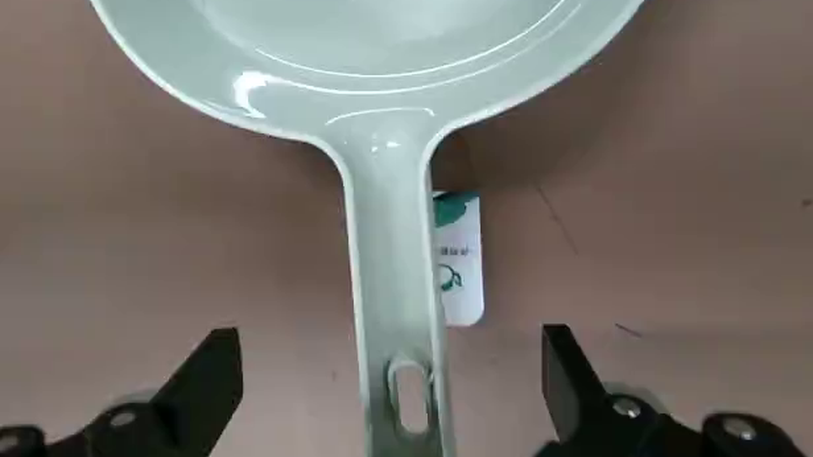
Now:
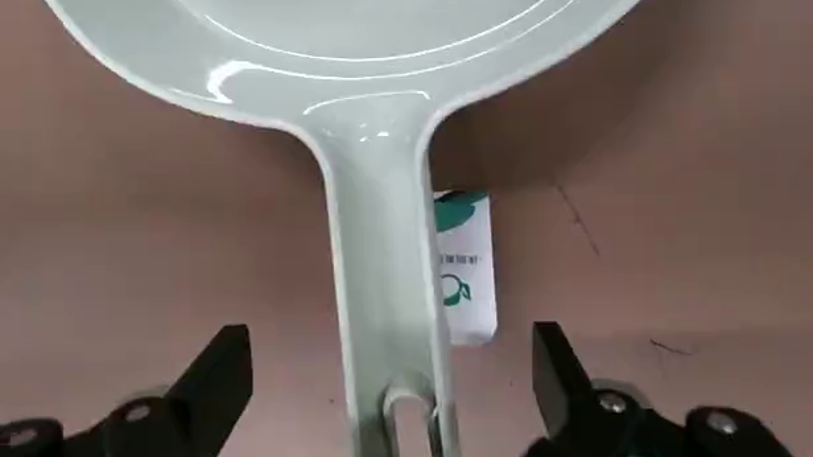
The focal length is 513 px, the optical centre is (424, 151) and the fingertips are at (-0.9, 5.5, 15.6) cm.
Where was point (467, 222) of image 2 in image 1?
[460, 219]
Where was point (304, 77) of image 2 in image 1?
[322, 91]
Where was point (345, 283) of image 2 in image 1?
[360, 282]
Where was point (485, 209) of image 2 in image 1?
[475, 208]
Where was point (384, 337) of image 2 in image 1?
[392, 328]
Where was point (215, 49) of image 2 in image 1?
[244, 65]
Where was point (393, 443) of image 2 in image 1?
[396, 407]
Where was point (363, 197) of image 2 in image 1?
[375, 202]
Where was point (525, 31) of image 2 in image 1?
[517, 53]
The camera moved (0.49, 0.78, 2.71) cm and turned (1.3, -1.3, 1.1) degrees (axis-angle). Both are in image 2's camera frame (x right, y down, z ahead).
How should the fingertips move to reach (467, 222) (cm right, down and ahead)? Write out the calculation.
Match in image 1: (460, 219)
Lens distortion: small
With the camera's turn undone = (460, 219) rotated by (-1.3, 1.3, -1.1) degrees = (473, 230)
Parallax in y = 230 − 222 = 8 px, too small to triangulate
Depth ≈ 21.0 cm
Right of the camera = (x − centre x) × depth ÷ focal length = (467 − 424) × 21.0 ÷ 513 = 1.8 cm
Down from the camera = (y − centre y) × depth ÷ focal length = (222 − 151) × 21.0 ÷ 513 = 2.9 cm
Offset = (right, down, depth) − fingertips = (1.8, 2.9, 21.0) − (-0.9, 5.5, 15.6) = (2.7, -2.6, 5.4) cm
Is that point where the fingertips would close? no
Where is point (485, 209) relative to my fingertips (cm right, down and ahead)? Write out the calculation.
Match in image 1: (475, 208)
Lens distortion: small
With the camera's turn undone = (475, 208) rotated by (-1.3, 1.3, -1.1) degrees = (488, 219)
Parallax in y = 219 − 209 = 10 px
Pixels from centre = 219 − 151 = 68 px
Depth = (focal length × move down − pixels from centre × move ahead) ÷ parallax = (513 × 0.78 − 68 × 2.71) ÷ 10 = (400.14 − 184.28) ÷ 10 = 215.86 ÷ 10 = 21.6 cm
Right of the camera = (x − centre x) × depth ÷ focal length = (485 − 424) × 21.6 ÷ 513 = 2.6 cm
Down from the camera = (y − centre y) × depth ÷ focal length = (209 − 151) × 21.6 ÷ 513 = 2.4 cm
Offset = (right, down, depth) − fingertips = (2.6, 2.4, 21.6) − (-0.9, 5.5, 15.6) = (3.5, -3.1, 6.0) cm
Is that point where the fingertips would close? no
